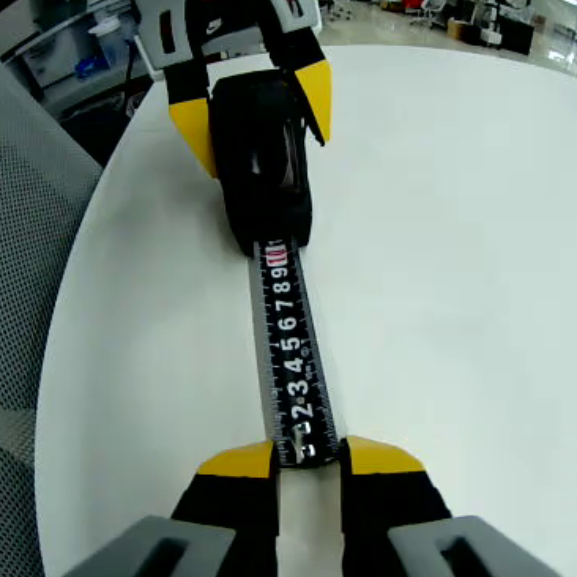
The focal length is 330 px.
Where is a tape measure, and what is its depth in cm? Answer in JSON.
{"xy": [305, 439], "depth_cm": 11.2}
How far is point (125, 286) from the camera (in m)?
0.176
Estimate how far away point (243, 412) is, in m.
0.134
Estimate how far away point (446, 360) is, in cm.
14.4
